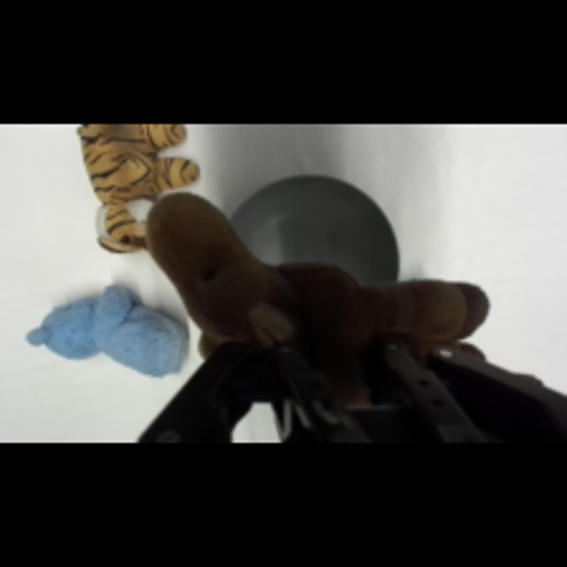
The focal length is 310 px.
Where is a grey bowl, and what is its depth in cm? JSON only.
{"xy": [332, 229], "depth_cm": 33.0}
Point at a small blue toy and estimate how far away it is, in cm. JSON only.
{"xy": [120, 335], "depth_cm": 29.4}
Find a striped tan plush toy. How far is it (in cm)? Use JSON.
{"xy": [132, 170], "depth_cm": 26.6}
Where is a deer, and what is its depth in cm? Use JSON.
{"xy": [292, 305], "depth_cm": 13.8}
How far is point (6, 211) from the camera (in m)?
0.32
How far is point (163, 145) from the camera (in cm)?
30.1
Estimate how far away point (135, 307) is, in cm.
31.8
